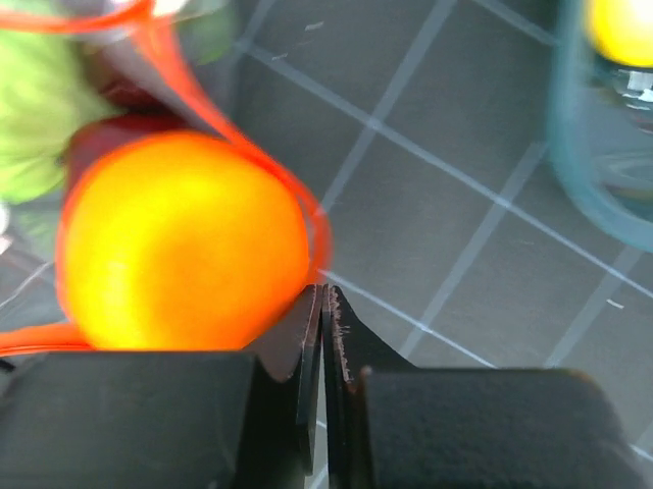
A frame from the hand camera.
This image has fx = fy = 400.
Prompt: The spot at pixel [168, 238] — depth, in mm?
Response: Roughly 106 millimeters from the viewpoint.

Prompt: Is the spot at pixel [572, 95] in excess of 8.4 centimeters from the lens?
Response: Yes.

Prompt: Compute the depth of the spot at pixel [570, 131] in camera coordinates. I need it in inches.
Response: I'd estimate 8.2 inches.

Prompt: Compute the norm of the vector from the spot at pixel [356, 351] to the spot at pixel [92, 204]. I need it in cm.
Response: The distance is about 8.2 centimeters.

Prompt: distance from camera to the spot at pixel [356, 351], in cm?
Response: It's about 8.1 centimeters away.

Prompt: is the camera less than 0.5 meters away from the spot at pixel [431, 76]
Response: Yes.

